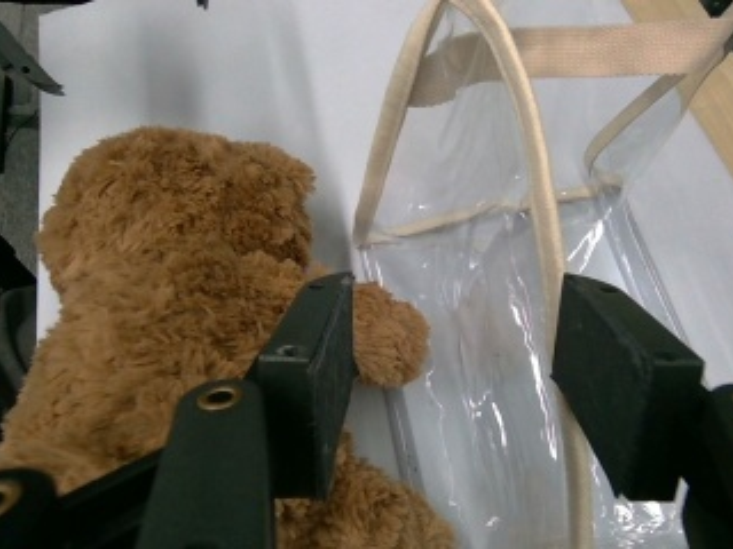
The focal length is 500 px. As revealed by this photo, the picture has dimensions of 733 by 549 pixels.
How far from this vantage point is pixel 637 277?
329mm

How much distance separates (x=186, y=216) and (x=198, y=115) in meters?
0.210

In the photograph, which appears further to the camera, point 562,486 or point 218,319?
point 562,486

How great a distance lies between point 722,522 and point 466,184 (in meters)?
0.323

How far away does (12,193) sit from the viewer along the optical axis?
47.92 inches

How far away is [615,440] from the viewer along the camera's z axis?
0.244 feet

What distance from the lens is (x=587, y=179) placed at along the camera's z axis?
0.360m

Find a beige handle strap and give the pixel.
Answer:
(530, 147)

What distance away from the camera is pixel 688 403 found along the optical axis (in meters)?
0.066

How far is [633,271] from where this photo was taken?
13.02 inches

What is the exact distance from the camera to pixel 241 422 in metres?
0.064

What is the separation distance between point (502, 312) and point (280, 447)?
27.2cm

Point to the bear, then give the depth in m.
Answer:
(163, 284), 0.202 m

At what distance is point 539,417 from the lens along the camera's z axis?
0.297 metres

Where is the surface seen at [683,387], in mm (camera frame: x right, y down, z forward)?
(44, 16, 65)

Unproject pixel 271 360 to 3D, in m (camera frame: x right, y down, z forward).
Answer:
(-0.013, 0.012, 0.072)

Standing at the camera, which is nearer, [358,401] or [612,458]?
[612,458]

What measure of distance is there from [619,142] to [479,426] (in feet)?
0.798

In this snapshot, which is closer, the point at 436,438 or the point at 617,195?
the point at 436,438
